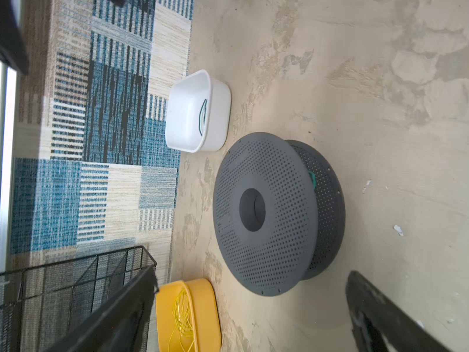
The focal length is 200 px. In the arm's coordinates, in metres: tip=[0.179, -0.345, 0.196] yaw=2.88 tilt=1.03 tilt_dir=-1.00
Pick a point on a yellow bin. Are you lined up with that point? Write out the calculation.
Yellow bin: pixel (207, 336)
Spot straight below the gripper: (380, 237)
Offset right in the picture ≈ -0.308 m
Offset up in the picture ≈ -0.210 m
Picture right, in the arm's axes = (cos(yaw), sin(yaw)) = (cos(2.88), sin(2.88)) = (-0.966, 0.259)
Picture up, in the arm's axes = (-sin(yaw), cos(yaw)) = (-0.259, -0.966)
Move = offset right × picture right + offset up × picture up = -0.308 × (-0.966, 0.259) + (-0.210) × (-0.259, -0.966) = (0.352, 0.123) m
New position = tip + move = (0.179, -0.345) + (0.352, 0.123) = (0.531, -0.222) m
Length of the move = √(0.352² + 0.123²) = 0.373 m
Lined up (within 0.02 m)? 0.373 ≥ 0.02, so no
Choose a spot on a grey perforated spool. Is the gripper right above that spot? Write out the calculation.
Grey perforated spool: pixel (277, 197)
Spot straight below the gripper: (380, 237)
Offset right in the picture ≈ -0.082 m
Offset up in the picture ≈ 0.041 m
Picture right, in the arm's axes = (cos(yaw), sin(yaw)) = (cos(2.88), sin(2.88)) = (-0.966, 0.259)
Picture up, in the arm's axes = (-sin(yaw), cos(yaw)) = (-0.259, -0.966)
Move = offset right × picture right + offset up × picture up = -0.082 × (-0.966, 0.259) + 0.041 × (-0.259, -0.966) = (0.069, -0.061) m
New position = tip + move = (0.179, -0.345) + (0.069, -0.061) = (0.248, -0.406) m
Length of the move = √(0.069² + (-0.061)²) = 0.092 m
Lined up (within 0.02 m)? 0.092 ≥ 0.02, so no
